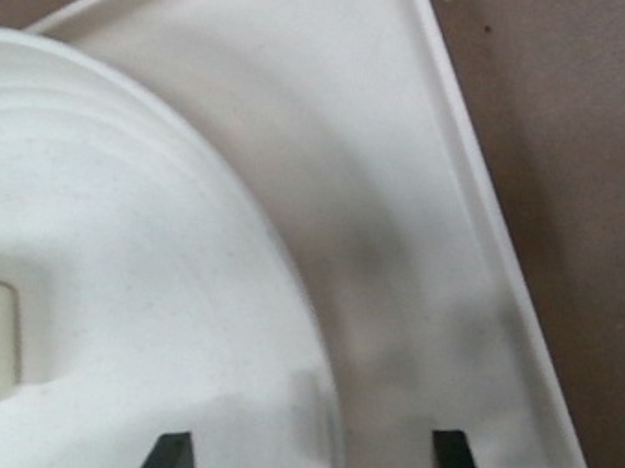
Query: Where along the depth axis is the surface at [235, 384], counting from the camera? A rough figure will do. Write numbers in words.
Result: One hundred eighty-five millimetres
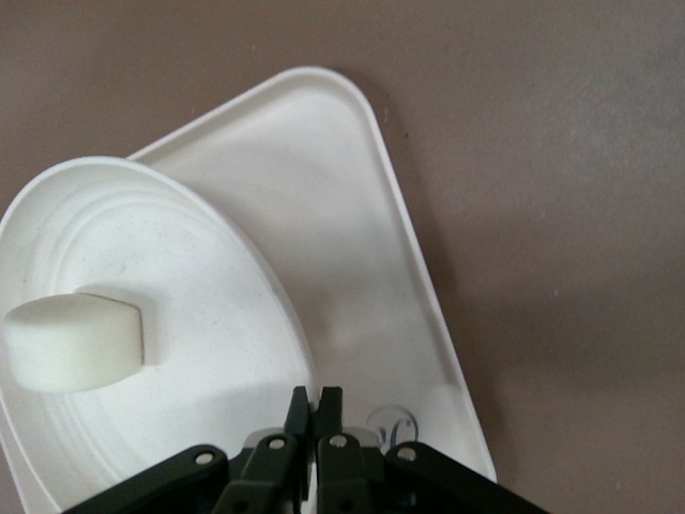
Query: Where along the depth axis is the surface at [666, 308], counting from the camera? A rough figure will do. Write numbers in words.
Result: One hundred fifty-one millimetres
